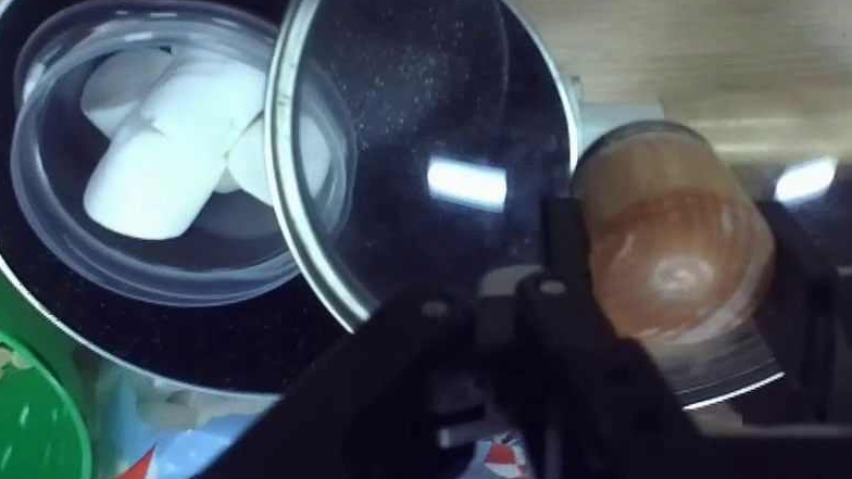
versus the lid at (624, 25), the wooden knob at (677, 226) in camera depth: closer
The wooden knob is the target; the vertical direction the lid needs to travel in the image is down.
